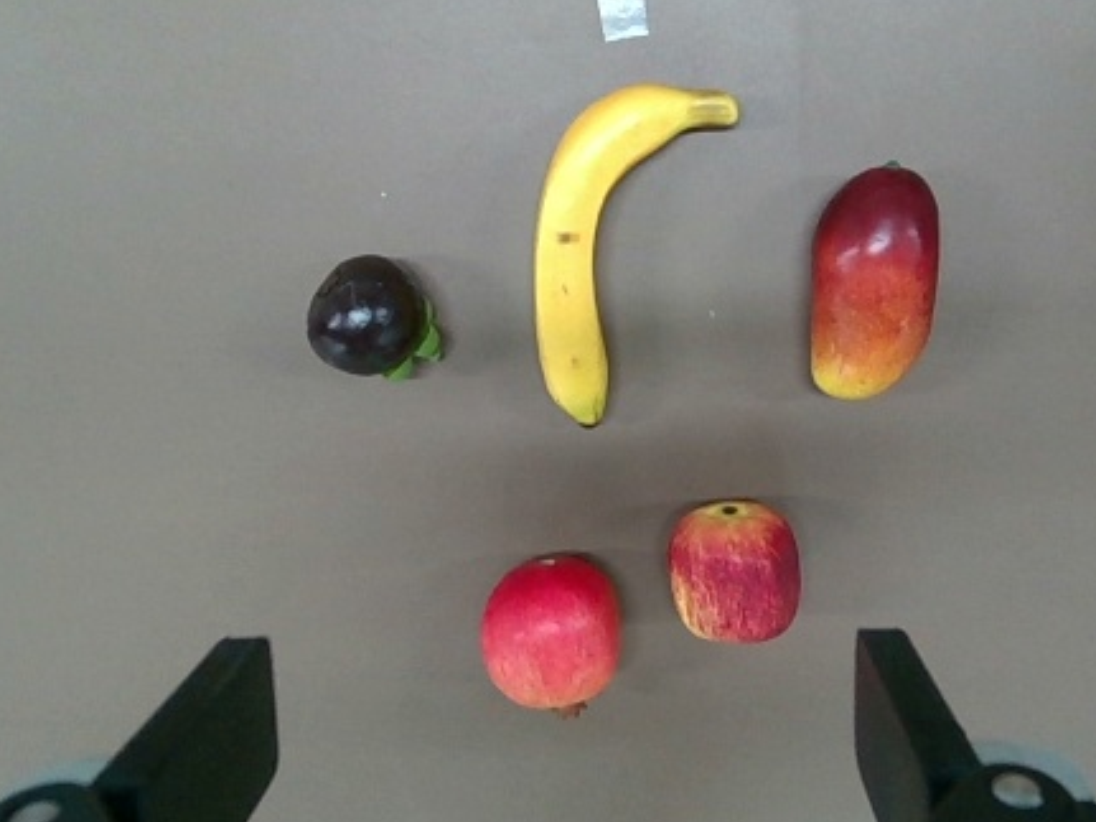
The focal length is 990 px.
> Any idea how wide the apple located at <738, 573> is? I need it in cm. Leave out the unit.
6.8
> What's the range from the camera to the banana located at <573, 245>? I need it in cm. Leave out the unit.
50.4
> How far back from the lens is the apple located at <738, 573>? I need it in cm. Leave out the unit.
50.3
